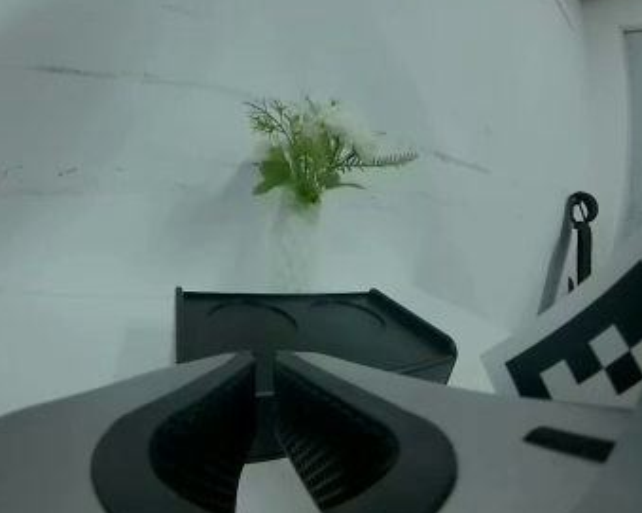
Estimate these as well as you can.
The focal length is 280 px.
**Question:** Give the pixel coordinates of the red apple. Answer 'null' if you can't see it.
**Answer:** null

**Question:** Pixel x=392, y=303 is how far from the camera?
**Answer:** 32.3 cm

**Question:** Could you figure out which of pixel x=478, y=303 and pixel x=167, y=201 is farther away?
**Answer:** pixel x=478, y=303

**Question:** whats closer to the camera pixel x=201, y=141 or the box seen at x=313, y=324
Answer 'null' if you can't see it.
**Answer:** the box seen at x=313, y=324

